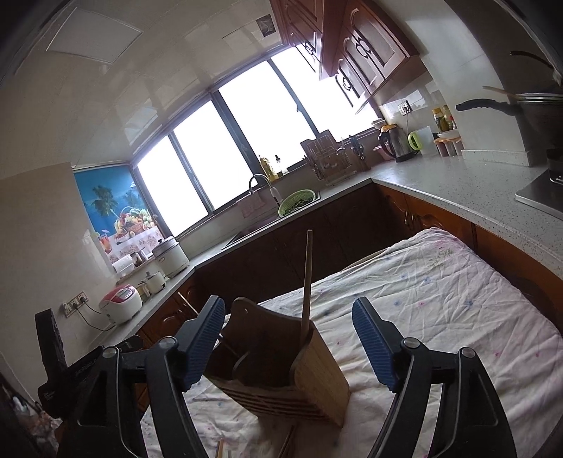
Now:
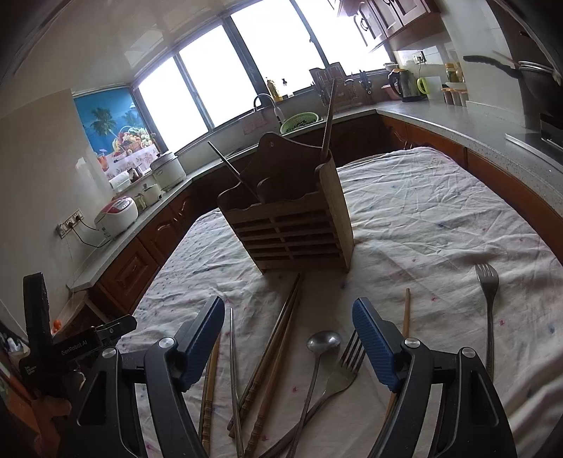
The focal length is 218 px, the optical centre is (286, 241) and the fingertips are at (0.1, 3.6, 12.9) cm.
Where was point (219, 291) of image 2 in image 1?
[217, 428]
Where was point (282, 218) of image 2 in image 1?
[265, 397]
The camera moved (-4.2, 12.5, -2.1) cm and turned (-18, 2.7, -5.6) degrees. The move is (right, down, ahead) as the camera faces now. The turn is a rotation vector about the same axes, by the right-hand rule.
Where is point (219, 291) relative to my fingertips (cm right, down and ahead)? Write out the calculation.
In image 1: (217, 428)
Lens distortion: too large to triangulate
Depth by eye ≈ 34.4 cm
Right of the camera ≈ -11.2 cm
Down from the camera ≈ 8.3 cm
From the fingertips = (right, down, depth) − fingertips = (-11.2, 8.3, 34.4) − (0.1, 3.6, 12.9) = (-11.3, 4.7, 21.5) cm
Would the fingertips close on that exact spot? no
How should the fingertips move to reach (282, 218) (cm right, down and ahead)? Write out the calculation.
In image 1: (265, 397)
Lens distortion: too large to triangulate
Depth by eye ≈ 25.5 cm
Right of the camera = (x − centre x) × depth / focal length = (282 − 286) × 25.5 / 218 = -0.5 cm
Down from the camera = (y − centre y) × depth / focal length = (218 − 241) × 25.5 / 218 = -2.7 cm
From the fingertips = (right, down, depth) − fingertips = (-0.5, -2.7, 25.5) − (0.1, 3.6, 12.9) = (-0.6, -6.3, 12.6) cm
Would the fingertips close on that exact spot? no
